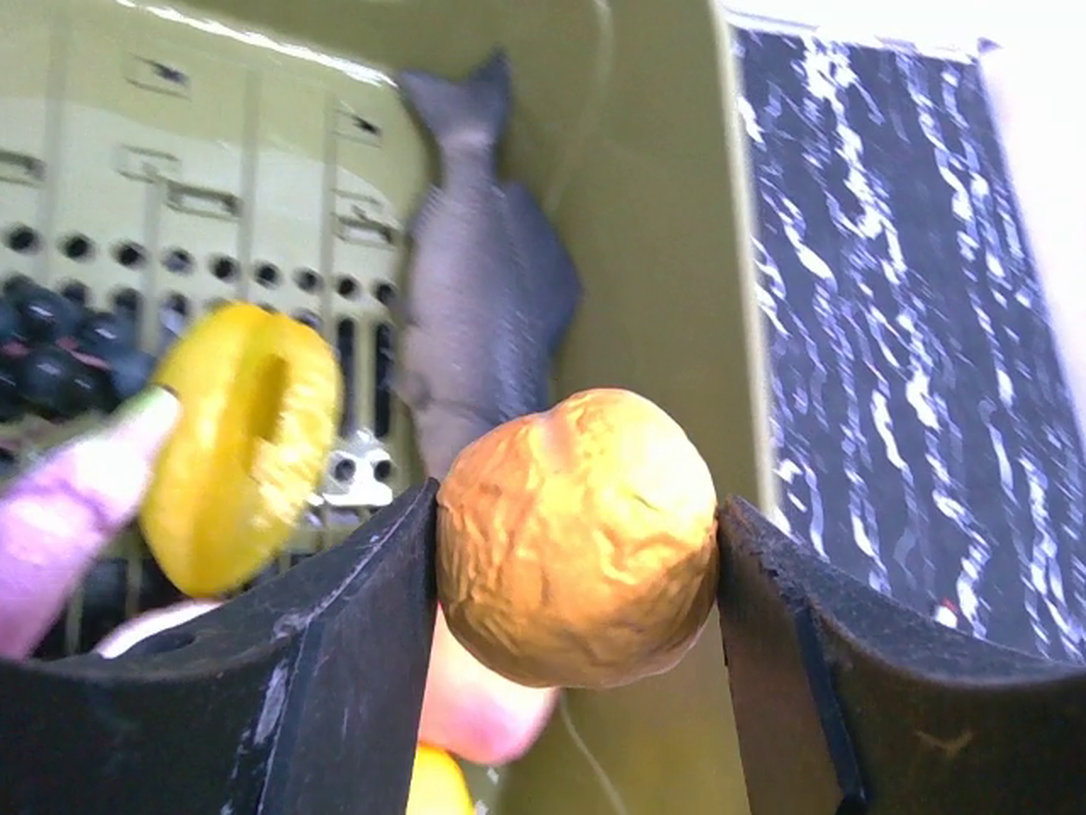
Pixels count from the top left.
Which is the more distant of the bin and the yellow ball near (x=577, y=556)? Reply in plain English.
The bin is farther.
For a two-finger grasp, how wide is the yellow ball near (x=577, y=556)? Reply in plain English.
I'd put it at 0.05 m.
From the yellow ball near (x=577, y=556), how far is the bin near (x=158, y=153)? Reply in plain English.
About 0.26 m, straight-line.
